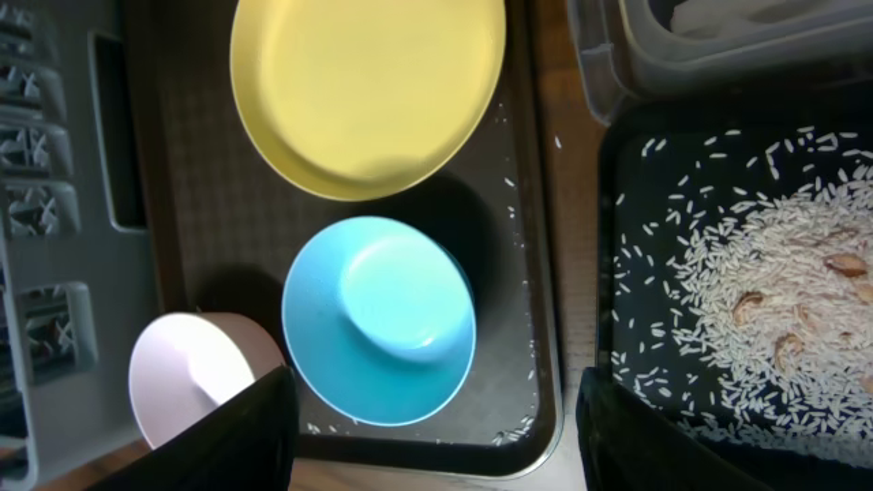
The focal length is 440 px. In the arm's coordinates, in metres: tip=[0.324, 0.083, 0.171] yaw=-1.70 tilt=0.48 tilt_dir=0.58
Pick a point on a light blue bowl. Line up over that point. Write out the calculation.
Light blue bowl: at (377, 300)
Going straight down, the gripper lands at: (531, 284)
Offset right in the image ≈ -0.101 m
Offset up in the image ≈ -0.017 m
Image right, in the arm's axes = (cos(yaw), sin(yaw)) = (cos(-1.70), sin(-1.70)) = (-0.129, -0.992)
Image up, in the arm's axes = (-sin(yaw), cos(yaw)) = (0.992, -0.129)
Move = offset right * image right + offset up * image up = -0.101 * (-0.129, -0.992) + (-0.017) * (0.992, -0.129) = (-0.004, 0.102) m
Goal = tip + move = (0.324, 0.083) + (-0.004, 0.102) = (0.320, 0.185) m
Length of the move = sqrt((-0.004)^2 + 0.102^2) = 0.102 m
Already lined up (within 0.02 m)? 0.102 >= 0.02, so no
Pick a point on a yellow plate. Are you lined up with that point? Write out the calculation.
Yellow plate: at (364, 75)
Going straight down, the gripper lands at: (531, 284)
Offset right in the image ≈ -0.105 m
Offset up in the image ≈ 0.128 m
Image right, in the arm's axes = (cos(yaw), sin(yaw)) = (cos(-1.70), sin(-1.70)) = (-0.129, -0.992)
Image up, in the arm's axes = (-sin(yaw), cos(yaw)) = (0.992, -0.129)
Move = offset right * image right + offset up * image up = -0.105 * (-0.129, -0.992) + 0.128 * (0.992, -0.129) = (0.141, 0.088) m
Goal = tip + move = (0.324, 0.083) + (0.141, 0.088) = (0.465, 0.171) m
Length of the move = sqrt(0.141^2 + 0.088^2) = 0.166 m
Lined up (within 0.02 m)? 0.166 >= 0.02, so no
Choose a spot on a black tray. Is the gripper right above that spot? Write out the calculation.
Black tray: at (235, 220)
Going straight down, the gripper lands at: (531, 284)
Offset right in the image ≈ -0.217 m
Offset up in the image ≈ 0.035 m
Image right, in the arm's axes = (cos(yaw), sin(yaw)) = (cos(-1.70), sin(-1.70)) = (-0.129, -0.992)
Image up, in the arm's axes = (-sin(yaw), cos(yaw)) = (0.992, -0.129)
Move = offset right * image right + offset up * image up = -0.217 * (-0.129, -0.992) + 0.035 * (0.992, -0.129) = (0.063, 0.211) m
Goal = tip + move = (0.324, 0.083) + (0.063, 0.211) = (0.387, 0.294) m
Length of the move = sqrt(0.063^2 + 0.211^2) = 0.220 m
Lined up (within 0.02 m)? 0.220 >= 0.02, so no
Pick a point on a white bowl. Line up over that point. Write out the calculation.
White bowl: at (205, 353)
Going straight down, the gripper lands at: (531, 284)
Offset right in the image ≈ -0.246 m
Offset up in the image ≈ -0.068 m
Image right, in the arm's axes = (cos(yaw), sin(yaw)) = (cos(-1.70), sin(-1.70)) = (-0.129, -0.992)
Image up, in the arm's axes = (-sin(yaw), cos(yaw)) = (0.992, -0.129)
Move = offset right * image right + offset up * image up = -0.246 * (-0.129, -0.992) + (-0.068) * (0.992, -0.129) = (-0.036, 0.253) m
Goal = tip + move = (0.324, 0.083) + (-0.036, 0.253) = (0.288, 0.336) m
Length of the move = sqrt((-0.036)^2 + 0.253^2) = 0.256 m
Already lined up (within 0.02 m)? 0.256 >= 0.02, so no
